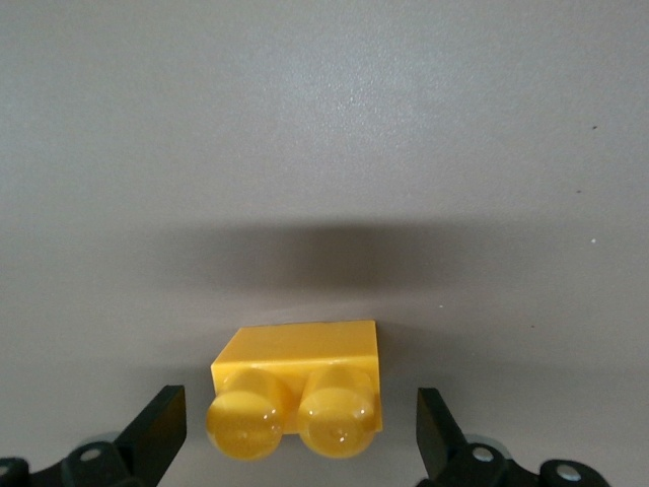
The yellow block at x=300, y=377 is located 0.027 metres from the end effector's fingertips.
